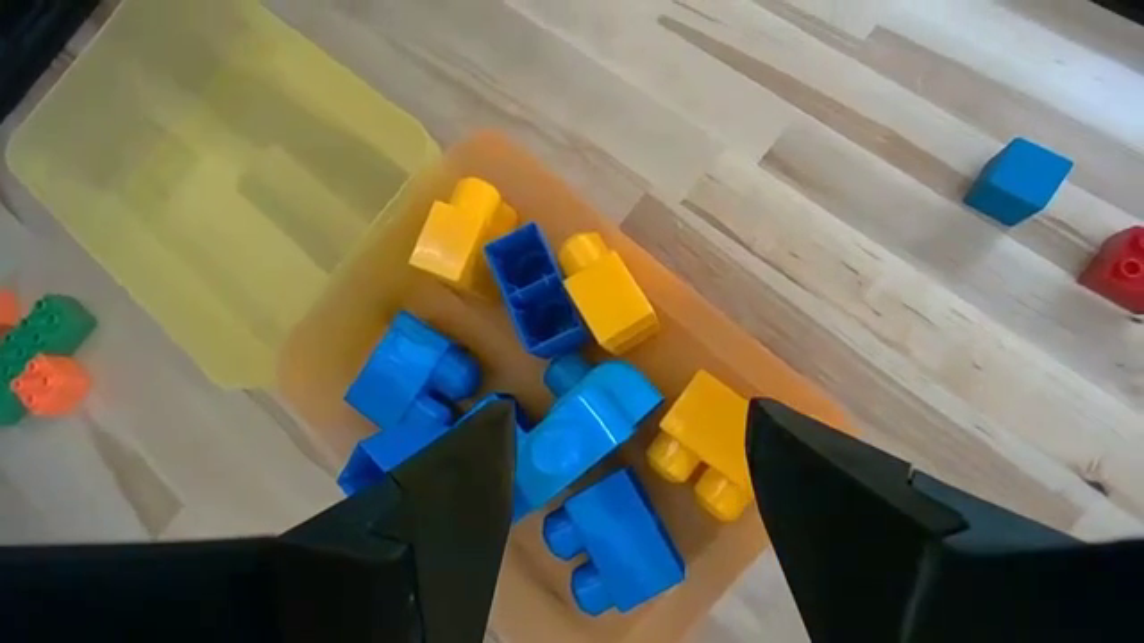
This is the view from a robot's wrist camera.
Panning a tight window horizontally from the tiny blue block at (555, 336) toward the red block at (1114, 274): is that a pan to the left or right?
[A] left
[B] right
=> [B]
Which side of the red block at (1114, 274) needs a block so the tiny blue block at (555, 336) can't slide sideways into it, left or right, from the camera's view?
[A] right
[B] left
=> [B]
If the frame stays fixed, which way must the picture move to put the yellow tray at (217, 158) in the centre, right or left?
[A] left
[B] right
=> [B]
